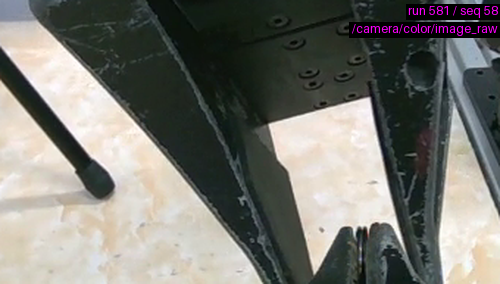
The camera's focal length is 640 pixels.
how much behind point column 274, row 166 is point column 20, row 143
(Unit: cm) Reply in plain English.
Estimated 35.4 cm.
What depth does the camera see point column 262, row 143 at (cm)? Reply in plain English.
Estimated at 18.5 cm.
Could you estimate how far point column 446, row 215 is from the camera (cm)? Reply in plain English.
It's roughly 43.0 cm from the lens.
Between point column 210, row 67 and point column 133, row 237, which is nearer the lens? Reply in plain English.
It looks like point column 210, row 67 is nearer.
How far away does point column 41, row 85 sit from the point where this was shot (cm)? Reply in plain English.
Around 60.9 cm.
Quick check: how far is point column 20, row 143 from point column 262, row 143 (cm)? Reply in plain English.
I'd say 40.0 cm.
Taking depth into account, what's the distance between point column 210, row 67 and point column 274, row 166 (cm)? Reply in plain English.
Straight line: 4.1 cm.
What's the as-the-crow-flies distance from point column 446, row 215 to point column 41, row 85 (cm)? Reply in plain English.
~37.9 cm
